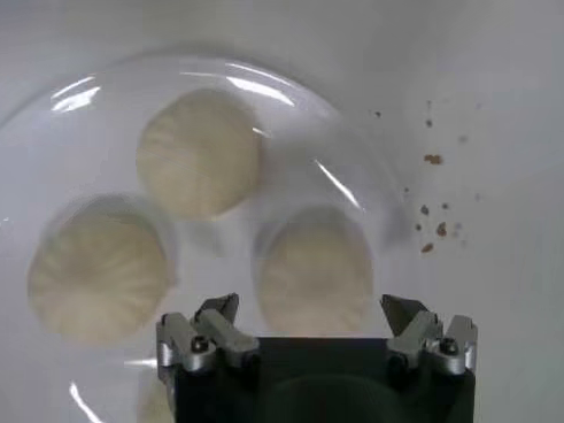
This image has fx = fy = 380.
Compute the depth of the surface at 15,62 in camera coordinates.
Approximately 26.9 centimetres
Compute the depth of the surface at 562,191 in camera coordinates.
Approximately 30.2 centimetres
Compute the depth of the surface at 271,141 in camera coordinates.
Approximately 27.1 centimetres
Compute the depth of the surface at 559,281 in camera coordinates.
Approximately 29.5 centimetres
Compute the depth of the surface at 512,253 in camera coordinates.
Approximately 29.3 centimetres
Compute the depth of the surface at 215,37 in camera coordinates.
Approximately 28.4 centimetres
